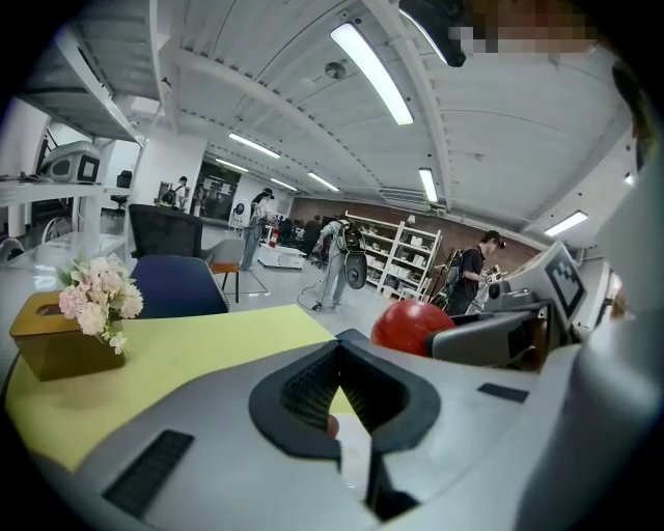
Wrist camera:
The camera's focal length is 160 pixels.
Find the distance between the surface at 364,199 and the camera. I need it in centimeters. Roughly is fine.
About 511 centimeters.

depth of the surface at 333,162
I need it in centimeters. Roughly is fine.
About 353 centimeters.

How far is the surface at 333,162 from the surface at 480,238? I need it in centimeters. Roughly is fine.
About 410 centimeters.

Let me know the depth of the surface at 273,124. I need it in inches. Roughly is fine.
About 94 inches.

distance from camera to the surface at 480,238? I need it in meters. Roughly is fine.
About 2.99 meters.

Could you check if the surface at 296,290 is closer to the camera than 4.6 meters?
Yes.

